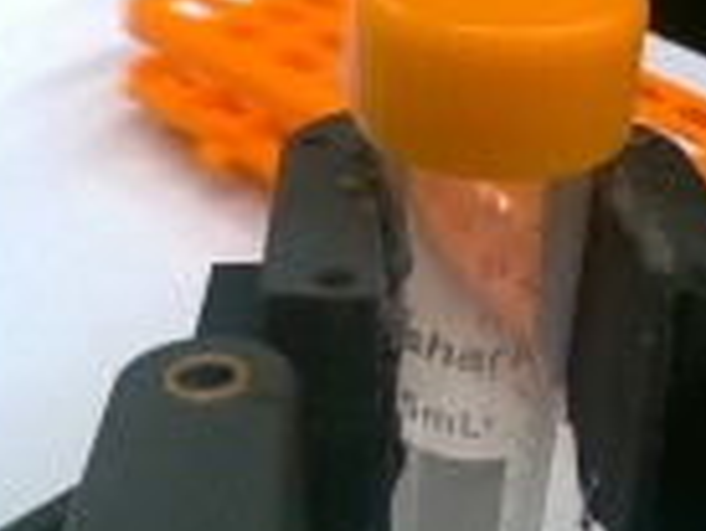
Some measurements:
[request] please estimate depth for the point at (59, 54)
[reply] 431 mm
[request] Looking at this photo, what's the depth of the point at (157, 126)?
[reply] 405 mm
[request] distance camera the point at (404, 353)
[reply] 98 mm
